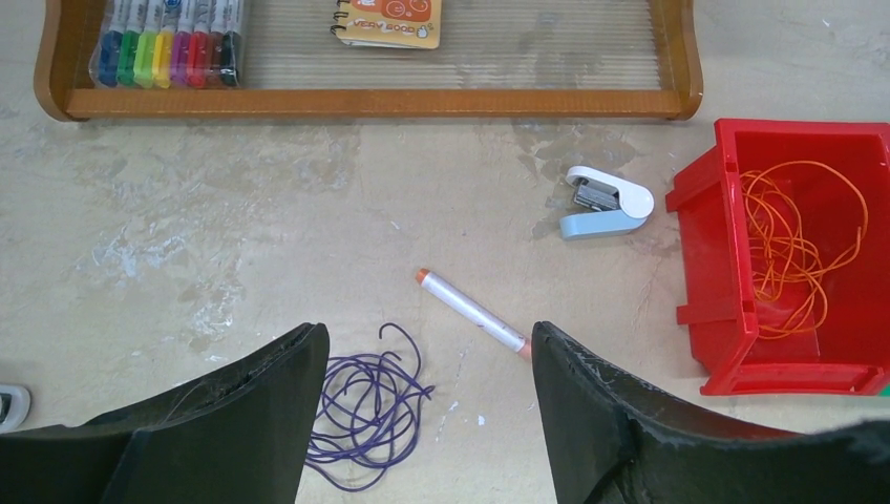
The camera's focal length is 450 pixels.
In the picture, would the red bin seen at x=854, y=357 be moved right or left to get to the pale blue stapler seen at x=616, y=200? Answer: left
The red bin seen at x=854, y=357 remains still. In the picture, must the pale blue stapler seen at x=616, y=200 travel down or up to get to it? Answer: down
